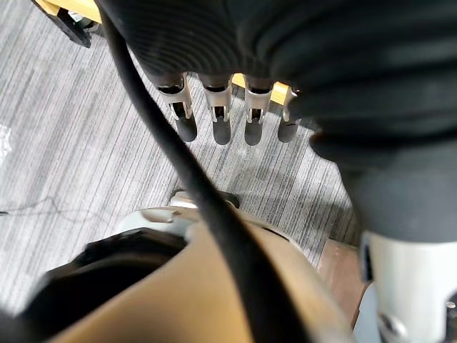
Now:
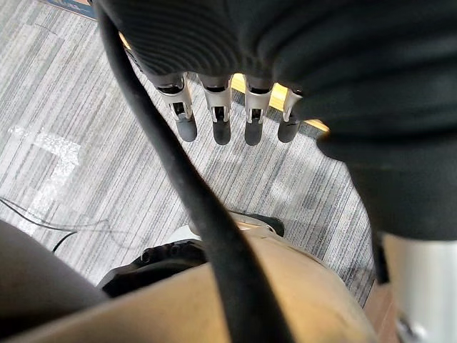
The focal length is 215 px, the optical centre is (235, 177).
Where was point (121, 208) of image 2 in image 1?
[64, 194]
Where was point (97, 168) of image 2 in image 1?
[32, 152]
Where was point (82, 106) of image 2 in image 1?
[8, 83]
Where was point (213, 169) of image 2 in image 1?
hidden
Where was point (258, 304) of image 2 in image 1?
on the gripper
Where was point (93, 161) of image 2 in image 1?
[27, 145]
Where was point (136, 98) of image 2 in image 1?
on the gripper
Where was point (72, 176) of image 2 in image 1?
[5, 163]
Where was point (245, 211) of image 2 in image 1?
hidden
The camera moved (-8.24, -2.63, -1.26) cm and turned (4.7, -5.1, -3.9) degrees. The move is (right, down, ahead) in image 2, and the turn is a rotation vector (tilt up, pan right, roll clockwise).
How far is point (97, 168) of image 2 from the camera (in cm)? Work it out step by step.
Match in image 1: (32, 152)
Lens distortion: small
With the camera's turn undone = (32, 152) rotated by (-4.7, 5.1, 3.9) degrees = (68, 159)
Shift in x = 68 − 97 = -29 px
Pixels from centre = 68 − 235 = -167 px
Depth = (focal length × move right − pixels from centre × move ahead) ÷ shift = (215 × (-8.24) − (-167) × (-1.26)) ÷ (-29) = (-1771.6 − 210.42) ÷ (-29) = -1982.02 ÷ (-29) = 68.3 cm
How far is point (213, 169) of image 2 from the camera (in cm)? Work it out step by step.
Match in image 1: hidden, so can't triangulate
Estimated depth ≈ 65.3 cm
